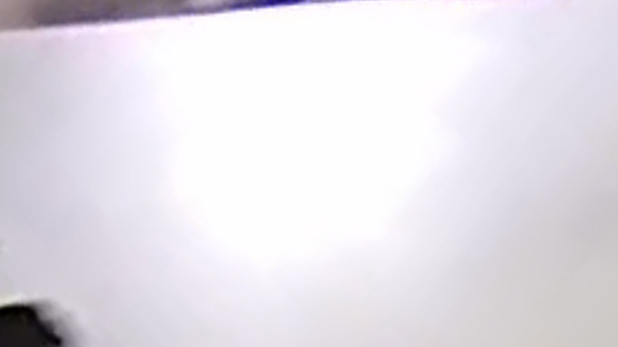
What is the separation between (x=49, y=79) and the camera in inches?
46.70

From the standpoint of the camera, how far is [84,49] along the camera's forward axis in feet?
3.990

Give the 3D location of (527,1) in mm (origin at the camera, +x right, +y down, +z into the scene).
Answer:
(168, -132, 1188)

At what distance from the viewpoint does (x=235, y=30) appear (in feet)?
3.999

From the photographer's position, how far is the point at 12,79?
1.177 metres

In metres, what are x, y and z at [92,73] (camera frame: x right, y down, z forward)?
(-0.171, -0.079, 1.194)

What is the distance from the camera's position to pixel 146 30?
4.017ft

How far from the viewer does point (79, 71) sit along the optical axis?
1.197 metres

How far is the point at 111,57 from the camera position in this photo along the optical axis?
120.5cm

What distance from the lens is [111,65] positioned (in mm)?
1198

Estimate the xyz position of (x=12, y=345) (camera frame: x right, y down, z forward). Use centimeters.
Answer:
(-14.3, 8.3, 73.0)

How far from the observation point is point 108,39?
1222 mm
